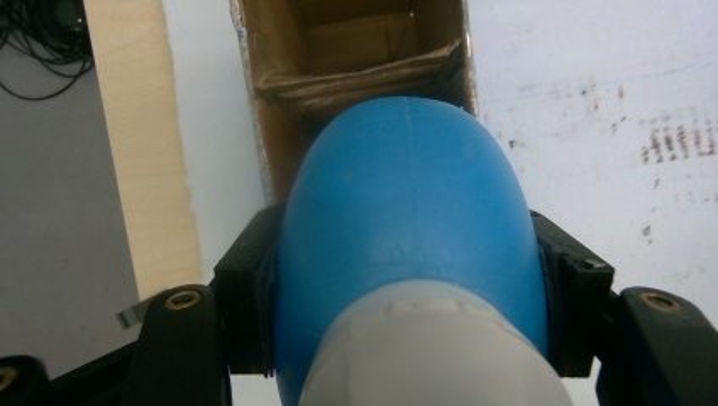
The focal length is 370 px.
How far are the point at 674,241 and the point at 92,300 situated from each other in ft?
4.397

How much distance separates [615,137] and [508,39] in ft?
0.423

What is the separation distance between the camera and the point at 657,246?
0.329 metres

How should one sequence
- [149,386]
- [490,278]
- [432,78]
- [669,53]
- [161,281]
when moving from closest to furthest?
[149,386] → [490,278] → [432,78] → [669,53] → [161,281]

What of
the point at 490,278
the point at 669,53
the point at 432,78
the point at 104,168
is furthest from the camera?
the point at 104,168

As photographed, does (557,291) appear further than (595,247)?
No

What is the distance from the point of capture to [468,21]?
0.162 metres

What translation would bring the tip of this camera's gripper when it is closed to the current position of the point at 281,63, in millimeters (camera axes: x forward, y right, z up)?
(93, -53, 87)

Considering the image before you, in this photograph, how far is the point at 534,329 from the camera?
0.075m

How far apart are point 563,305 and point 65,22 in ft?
4.551

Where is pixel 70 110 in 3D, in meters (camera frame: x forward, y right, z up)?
(1.047, -0.832, 0.267)

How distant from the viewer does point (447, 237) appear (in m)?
0.072

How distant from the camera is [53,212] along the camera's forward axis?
3.507 feet

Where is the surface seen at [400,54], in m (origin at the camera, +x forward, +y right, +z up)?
(0.325, 0.036, 0.132)

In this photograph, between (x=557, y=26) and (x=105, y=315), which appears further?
(x=105, y=315)

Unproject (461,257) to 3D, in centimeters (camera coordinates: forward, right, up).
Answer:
(7.1, 2.0, -1.1)

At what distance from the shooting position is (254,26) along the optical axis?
0.616 feet

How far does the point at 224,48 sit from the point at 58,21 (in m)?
1.052

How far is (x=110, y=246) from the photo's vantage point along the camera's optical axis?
1063mm

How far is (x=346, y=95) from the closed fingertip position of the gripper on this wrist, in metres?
0.142

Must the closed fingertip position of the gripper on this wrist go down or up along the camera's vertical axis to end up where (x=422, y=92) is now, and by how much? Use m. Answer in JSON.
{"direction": "up", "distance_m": 0.077}

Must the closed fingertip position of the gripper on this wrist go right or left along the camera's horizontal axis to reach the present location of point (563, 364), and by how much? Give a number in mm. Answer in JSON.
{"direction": "right", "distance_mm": 34}

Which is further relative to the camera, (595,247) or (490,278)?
(595,247)

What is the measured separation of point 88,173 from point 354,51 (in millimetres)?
1063

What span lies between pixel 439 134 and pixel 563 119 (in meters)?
0.297

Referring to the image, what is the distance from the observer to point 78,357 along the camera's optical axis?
1.103 meters

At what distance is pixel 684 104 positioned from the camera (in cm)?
31.9
